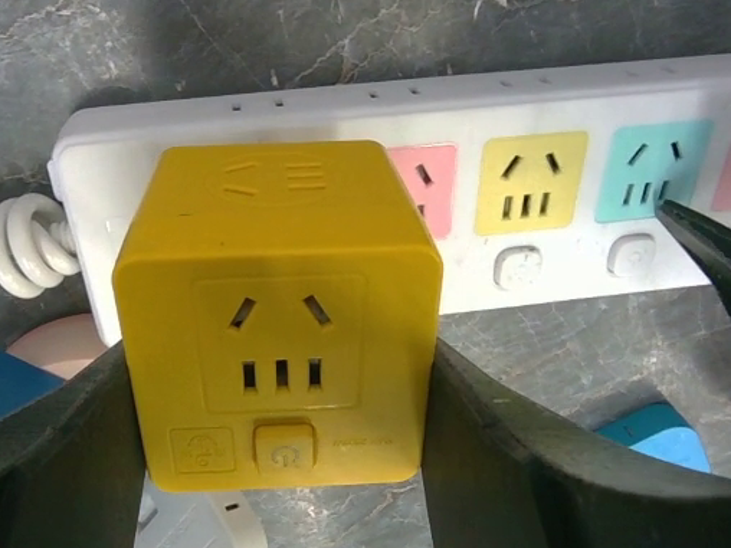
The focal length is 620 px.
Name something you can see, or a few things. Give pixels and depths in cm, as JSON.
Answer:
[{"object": "yellow cube plug", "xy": [275, 276], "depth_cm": 10.8}]

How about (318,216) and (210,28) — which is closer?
(318,216)

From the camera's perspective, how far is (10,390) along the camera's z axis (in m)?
0.186

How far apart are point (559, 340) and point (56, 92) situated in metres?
0.225

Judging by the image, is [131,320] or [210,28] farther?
[210,28]

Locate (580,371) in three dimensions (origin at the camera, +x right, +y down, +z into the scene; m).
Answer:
(0.098, 0.045, 0.300)

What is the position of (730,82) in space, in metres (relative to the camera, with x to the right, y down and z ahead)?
(0.110, -0.058, 0.201)

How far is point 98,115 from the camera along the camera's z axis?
177 millimetres

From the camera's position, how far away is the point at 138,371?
11.3 cm

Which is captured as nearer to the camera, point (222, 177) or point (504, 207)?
point (222, 177)

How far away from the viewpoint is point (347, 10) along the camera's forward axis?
0.193 metres

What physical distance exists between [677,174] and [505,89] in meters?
0.067

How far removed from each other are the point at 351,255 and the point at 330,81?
11.3 centimetres

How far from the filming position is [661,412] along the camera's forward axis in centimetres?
31.8

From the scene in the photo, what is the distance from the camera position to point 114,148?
0.168 m

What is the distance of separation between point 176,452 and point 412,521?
241 mm

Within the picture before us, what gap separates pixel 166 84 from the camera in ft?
0.628

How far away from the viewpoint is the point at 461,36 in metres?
0.205
